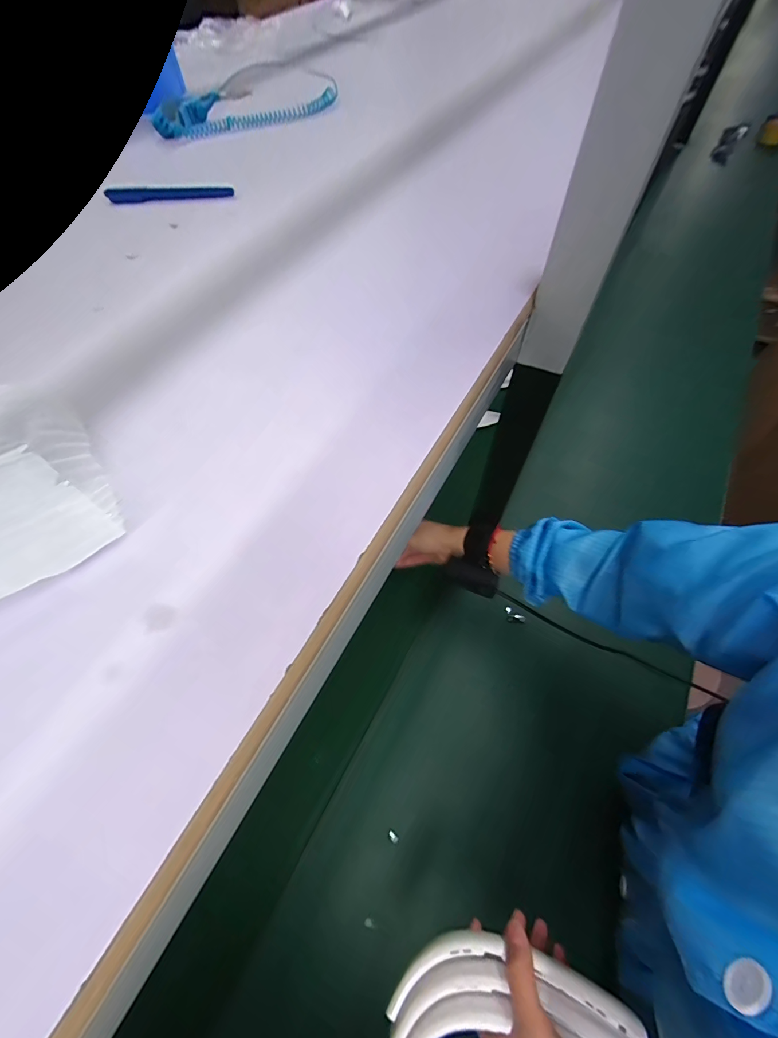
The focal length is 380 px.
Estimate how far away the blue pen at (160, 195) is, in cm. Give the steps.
Opposite edges: (105, 197), (234, 191)
Real size across the view ≈ 13.9 cm
Size in the image = √((234 - 105)² + (197 - 191)²) = 129 px
Distance = focal length × real size / size in the image = 380 × 13.9 / 129 = 40.9 cm
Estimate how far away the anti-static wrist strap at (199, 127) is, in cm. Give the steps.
Opposite edges: (152, 125), (338, 92)
Real size across the view ≈ 26.4 cm
Size in the image = √((338 - 152)² + (125 - 92)²) = 189 px
Distance = focal length × real size / size in the image = 380 × 26.4 / 189 = 53.1 cm
